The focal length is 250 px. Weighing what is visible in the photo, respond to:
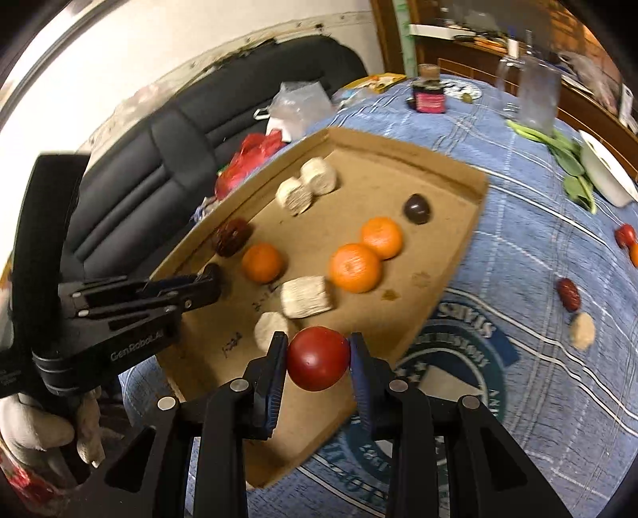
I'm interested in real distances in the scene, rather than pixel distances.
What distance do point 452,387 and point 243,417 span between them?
13.7 centimetres

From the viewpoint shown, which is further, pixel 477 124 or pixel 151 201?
pixel 151 201

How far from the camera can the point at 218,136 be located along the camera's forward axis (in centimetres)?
80.1

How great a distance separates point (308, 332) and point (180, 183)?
958 mm

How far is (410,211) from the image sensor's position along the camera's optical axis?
0.194 meters

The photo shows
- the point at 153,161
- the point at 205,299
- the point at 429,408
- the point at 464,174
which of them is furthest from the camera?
the point at 153,161

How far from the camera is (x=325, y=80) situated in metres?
0.858

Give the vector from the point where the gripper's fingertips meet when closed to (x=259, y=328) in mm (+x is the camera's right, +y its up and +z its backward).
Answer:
(-40, -1, -34)

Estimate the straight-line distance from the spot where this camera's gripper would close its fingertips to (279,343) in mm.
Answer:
31

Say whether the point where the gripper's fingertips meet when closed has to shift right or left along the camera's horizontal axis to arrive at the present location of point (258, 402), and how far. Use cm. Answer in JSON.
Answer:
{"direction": "left", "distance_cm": 2.0}

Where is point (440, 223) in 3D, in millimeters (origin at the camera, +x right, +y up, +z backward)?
(114, 46, -198)

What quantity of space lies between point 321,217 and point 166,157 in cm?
87.9

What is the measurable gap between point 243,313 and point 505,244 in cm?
23.9

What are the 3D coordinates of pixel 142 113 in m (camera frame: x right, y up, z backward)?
(-0.715, 0.668, -0.652)

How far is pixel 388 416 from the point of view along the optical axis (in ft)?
0.211

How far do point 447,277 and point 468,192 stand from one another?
0.395 ft

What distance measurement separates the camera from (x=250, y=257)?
19.1 centimetres

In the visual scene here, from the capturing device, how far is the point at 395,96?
0.339 metres

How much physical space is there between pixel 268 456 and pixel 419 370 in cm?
12.1

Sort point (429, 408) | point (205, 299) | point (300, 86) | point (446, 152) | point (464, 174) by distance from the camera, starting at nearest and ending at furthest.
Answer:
point (429, 408), point (205, 299), point (464, 174), point (446, 152), point (300, 86)

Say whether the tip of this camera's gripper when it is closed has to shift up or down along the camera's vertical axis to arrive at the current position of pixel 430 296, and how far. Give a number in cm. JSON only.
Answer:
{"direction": "up", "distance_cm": 2.0}

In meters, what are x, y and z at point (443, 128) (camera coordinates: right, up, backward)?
(0.179, 0.206, -0.263)

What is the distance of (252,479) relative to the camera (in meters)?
0.102

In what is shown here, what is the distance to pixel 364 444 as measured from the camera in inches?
5.09

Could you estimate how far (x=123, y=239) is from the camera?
77.1cm

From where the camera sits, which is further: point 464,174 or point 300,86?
point 300,86

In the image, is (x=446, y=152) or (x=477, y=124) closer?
(x=446, y=152)
